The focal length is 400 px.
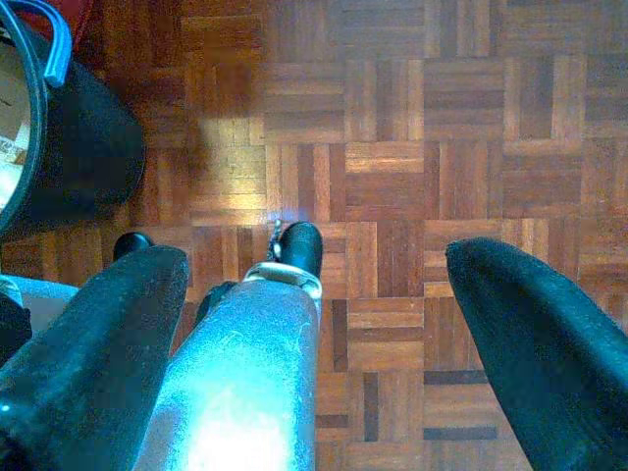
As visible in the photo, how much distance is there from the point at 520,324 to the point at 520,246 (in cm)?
65.2

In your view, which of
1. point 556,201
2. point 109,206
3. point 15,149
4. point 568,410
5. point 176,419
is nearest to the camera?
point 568,410

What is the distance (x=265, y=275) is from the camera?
0.335 metres

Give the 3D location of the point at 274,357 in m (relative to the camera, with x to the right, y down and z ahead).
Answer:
(-0.016, 0.052, 0.163)

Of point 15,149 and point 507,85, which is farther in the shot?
point 507,85

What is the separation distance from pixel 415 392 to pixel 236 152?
499 mm

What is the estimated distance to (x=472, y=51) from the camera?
2.037 ft

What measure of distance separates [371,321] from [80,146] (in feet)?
1.591

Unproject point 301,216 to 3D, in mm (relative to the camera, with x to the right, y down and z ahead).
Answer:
(-20, -24, 651)

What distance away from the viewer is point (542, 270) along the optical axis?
2.90 inches

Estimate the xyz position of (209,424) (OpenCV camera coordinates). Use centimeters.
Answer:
(-3.3, 6.1, 12.4)

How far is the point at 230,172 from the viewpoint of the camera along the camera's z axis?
64.5cm

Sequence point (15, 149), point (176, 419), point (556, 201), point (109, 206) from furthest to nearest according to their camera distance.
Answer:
point (556, 201) → point (109, 206) → point (15, 149) → point (176, 419)

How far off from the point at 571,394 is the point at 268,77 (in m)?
0.638

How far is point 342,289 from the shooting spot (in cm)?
66.2

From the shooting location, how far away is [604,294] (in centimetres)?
65.5

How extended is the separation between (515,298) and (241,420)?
95 mm

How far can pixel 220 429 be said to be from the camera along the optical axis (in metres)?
0.123

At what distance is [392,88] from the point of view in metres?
0.629

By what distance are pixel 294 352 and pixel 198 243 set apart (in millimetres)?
516

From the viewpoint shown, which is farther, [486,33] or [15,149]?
[486,33]

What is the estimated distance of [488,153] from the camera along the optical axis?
0.637 m

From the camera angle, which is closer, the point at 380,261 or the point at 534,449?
the point at 534,449
